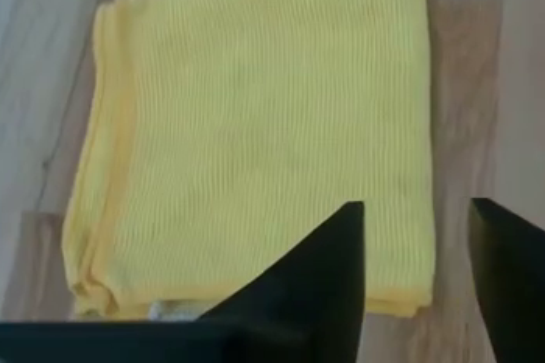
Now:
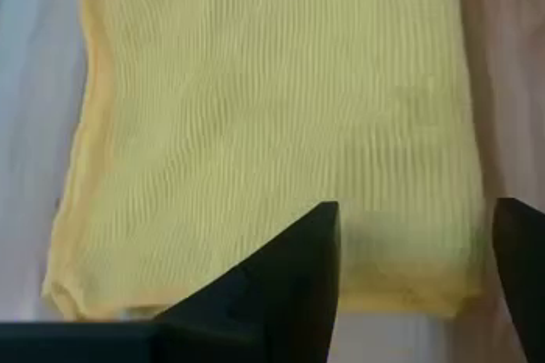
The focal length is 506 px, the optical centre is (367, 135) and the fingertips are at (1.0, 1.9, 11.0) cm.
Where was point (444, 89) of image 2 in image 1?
[417, 165]
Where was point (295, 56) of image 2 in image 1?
[306, 122]
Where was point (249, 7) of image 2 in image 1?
[268, 76]
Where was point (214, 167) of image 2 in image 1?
[234, 197]
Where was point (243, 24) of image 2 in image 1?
[262, 88]
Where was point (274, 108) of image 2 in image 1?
[288, 159]
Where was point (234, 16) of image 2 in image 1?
[254, 80]
